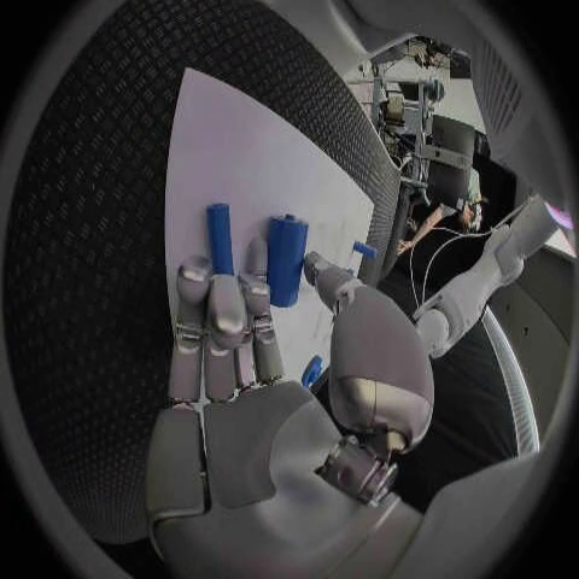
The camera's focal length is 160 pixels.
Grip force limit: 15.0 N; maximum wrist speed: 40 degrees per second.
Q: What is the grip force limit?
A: The grip force limit is 15.0 N.
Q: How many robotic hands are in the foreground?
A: There is one robotic hand in the foreground.
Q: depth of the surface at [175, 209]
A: 7.6 cm.
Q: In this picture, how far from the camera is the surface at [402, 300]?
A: 156.5 cm.
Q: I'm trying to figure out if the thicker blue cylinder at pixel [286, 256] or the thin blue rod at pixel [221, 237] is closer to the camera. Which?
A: The thin blue rod.
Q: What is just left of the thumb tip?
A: A thick blue cylinder
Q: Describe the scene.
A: A grey robotic hand reaches over a pale board lying on a dark, textured surface. Several blue objects, including cylindrical ones, are on the board near the fingers. Another robot arm and some cluttered equipment are visible in the background on the right.
